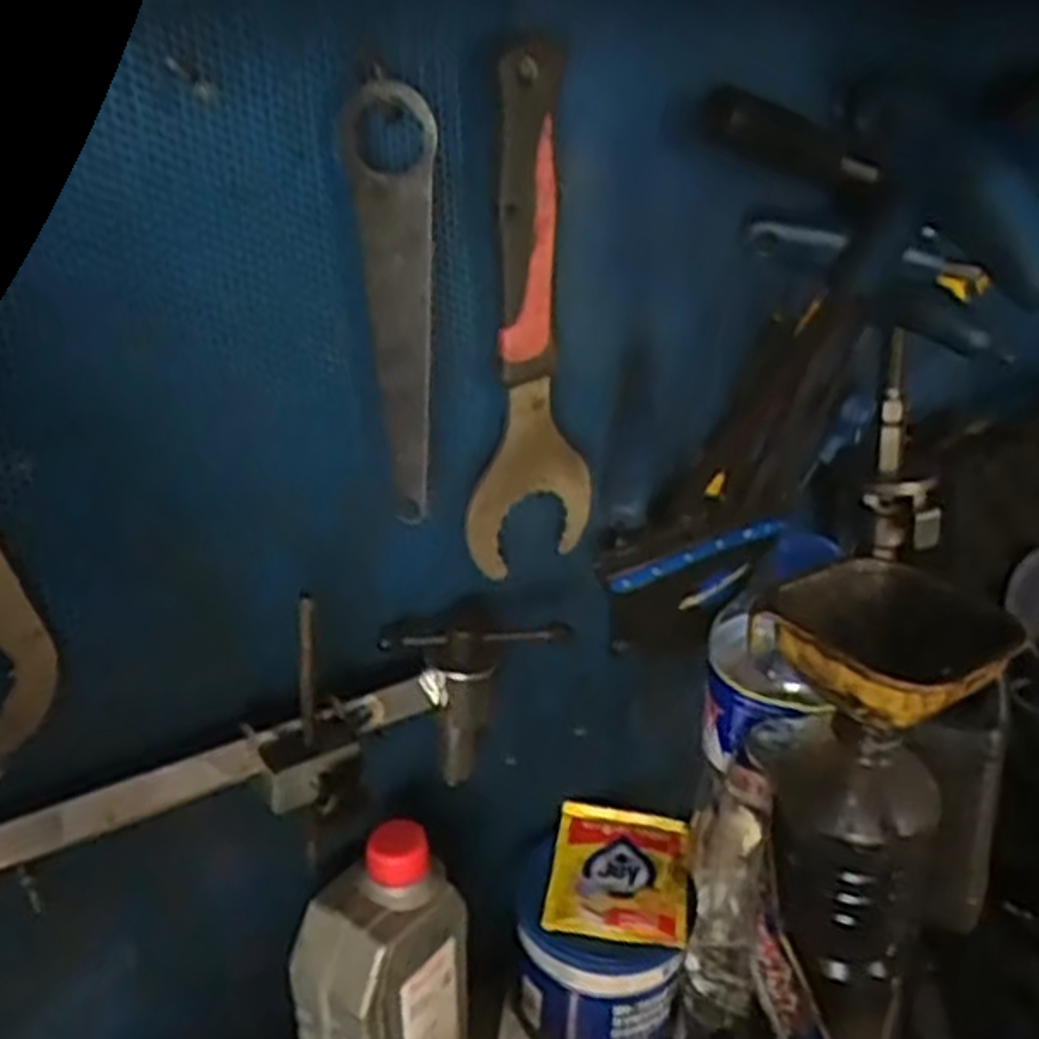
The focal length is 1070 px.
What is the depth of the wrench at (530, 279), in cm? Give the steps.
Opposite edges: (540, 39), (504, 578)
Physical size across the view ≈ 25.4 cm
Apparent size = √((540 − 504)² + (578 − 39)²) = 540 px
Depth = focal length × physical size / apparent size = 1070 × 25.4 / 540 = 50.3 cm
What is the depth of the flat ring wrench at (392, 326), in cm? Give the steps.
Opposite edges: (404, 83), (404, 519)
Physical size across the view ≈ 18.5 cm
Apparent size = 519 − 83 = 436 px
Depth = focal length × physical size / apparent size = 1070 × 18.5 / 436 = 45.4 cm
